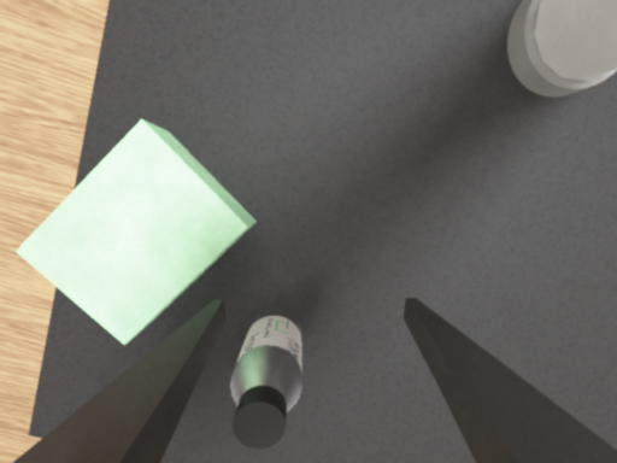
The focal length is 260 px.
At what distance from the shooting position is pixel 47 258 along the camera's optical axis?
191 mm

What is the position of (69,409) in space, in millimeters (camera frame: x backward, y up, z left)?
(-251, -171, 230)

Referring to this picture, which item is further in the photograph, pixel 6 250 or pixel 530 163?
pixel 6 250

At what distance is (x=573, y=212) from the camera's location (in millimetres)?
238

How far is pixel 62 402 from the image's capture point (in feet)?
0.819

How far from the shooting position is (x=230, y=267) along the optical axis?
23.6 cm

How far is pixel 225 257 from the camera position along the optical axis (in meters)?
0.234

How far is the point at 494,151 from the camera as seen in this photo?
0.748 ft

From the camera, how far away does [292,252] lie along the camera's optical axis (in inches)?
9.27

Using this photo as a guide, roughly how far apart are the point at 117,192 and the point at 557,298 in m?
0.390

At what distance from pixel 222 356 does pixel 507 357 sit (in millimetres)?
278

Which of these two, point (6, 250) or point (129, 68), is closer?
point (129, 68)

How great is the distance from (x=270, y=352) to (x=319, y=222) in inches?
4.40

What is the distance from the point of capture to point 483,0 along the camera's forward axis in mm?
210

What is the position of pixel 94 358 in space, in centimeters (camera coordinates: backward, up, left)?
(-24.4, -11.9, 20.0)

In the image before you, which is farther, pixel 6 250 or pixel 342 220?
pixel 6 250

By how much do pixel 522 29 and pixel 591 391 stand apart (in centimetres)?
34.7
